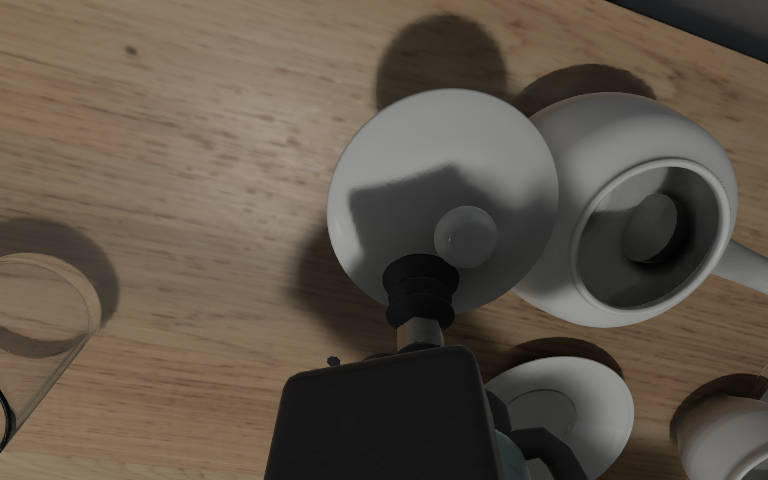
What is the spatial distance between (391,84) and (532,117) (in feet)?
0.264

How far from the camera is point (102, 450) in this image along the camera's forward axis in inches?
12.31

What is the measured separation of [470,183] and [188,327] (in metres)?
0.238

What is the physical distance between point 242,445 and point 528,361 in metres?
0.228

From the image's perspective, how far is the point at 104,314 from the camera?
274mm

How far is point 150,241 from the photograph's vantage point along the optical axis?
26.0cm

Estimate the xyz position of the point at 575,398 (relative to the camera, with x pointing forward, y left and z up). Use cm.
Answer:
(33.6, -15.1, -12.5)

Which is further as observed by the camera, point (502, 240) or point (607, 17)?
point (607, 17)

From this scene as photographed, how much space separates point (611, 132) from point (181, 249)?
0.794ft

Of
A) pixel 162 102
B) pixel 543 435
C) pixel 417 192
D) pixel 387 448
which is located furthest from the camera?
pixel 162 102

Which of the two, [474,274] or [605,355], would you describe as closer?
[474,274]

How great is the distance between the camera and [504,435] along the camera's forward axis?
84 mm

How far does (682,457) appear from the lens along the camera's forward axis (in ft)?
1.132

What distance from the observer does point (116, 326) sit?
0.278m

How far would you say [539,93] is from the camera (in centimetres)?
25.4

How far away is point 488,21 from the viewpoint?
9.29 inches

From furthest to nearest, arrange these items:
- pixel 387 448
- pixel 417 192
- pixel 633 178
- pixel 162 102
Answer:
pixel 633 178 > pixel 162 102 > pixel 417 192 > pixel 387 448

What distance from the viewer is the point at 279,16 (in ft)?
0.734

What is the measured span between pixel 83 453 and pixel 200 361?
0.119m

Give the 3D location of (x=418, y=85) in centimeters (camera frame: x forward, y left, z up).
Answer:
(24.4, -2.0, 8.9)

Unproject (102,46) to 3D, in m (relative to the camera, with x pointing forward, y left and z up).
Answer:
(0.220, 0.145, 0.100)

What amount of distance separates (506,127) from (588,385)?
0.911 ft

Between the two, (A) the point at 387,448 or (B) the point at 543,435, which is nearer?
(A) the point at 387,448
